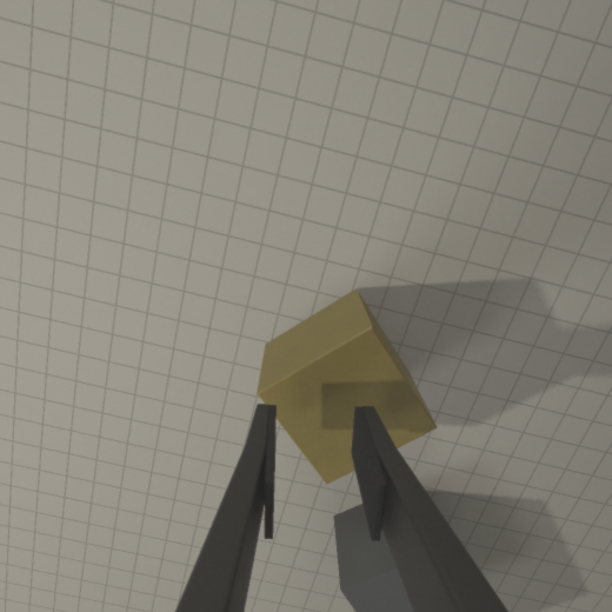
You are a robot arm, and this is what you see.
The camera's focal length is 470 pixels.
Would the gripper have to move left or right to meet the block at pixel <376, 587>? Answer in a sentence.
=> Horizontally, the block at pixel <376, 587> is offset from the gripper to the right.
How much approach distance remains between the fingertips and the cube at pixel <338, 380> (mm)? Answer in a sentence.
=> The axial distance from the jaws to the cube at pixel <338, 380> is 13 mm.
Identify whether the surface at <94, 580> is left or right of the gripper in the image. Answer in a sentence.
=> With respect to the fingers, the surface at <94, 580> is located on the left.
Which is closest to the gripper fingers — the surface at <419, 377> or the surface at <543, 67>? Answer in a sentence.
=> Measured against the surface at <419, 377> and the surface at <543, 67>, the gripper tips sit closer to the surface at <419, 377>.
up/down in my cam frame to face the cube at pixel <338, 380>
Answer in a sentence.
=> In the camera picture, the jaws need to travel toward the cube at pixel <338, 380> by going up.
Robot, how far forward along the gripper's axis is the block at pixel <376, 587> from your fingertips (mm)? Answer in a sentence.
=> Projected onto the approach axis, the distance from the fingertips to the block at pixel <376, 587> comes to 17 mm.
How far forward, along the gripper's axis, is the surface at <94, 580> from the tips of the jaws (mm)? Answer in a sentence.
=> Depth-wise, along the approach, the surface at <94, 580> lies in front of the fingers by 66 mm.
